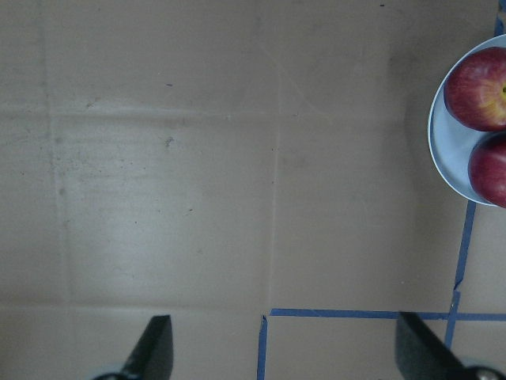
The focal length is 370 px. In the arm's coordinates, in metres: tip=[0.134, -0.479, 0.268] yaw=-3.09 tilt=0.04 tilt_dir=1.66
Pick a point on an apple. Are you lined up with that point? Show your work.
Apple: at (475, 86)
Spot straight below the gripper: (265, 204)
Error right in the picture ≈ 0.193 m
Error up in the picture ≈ 0.120 m
Picture right, in the arm's axes = (cos(yaw), sin(yaw)) = (cos(-3.09), sin(-3.09)) = (-0.999, -0.052)
Picture up, in the arm's axes = (-sin(yaw), cos(yaw)) = (0.052, -0.999)
Move = error right × picture right + error up × picture up = 0.193 × (-0.999, -0.052) + 0.120 × (0.052, -0.999) = (-0.187, -0.130) m
Goal = tip + move = (0.134, -0.479) + (-0.187, -0.130) = (-0.053, -0.609) m
Length of the move = √((-0.187)² + (-0.130)²) = 0.228 m
Lined up (within 0.02 m)? 0.228 ≥ 0.02, so no
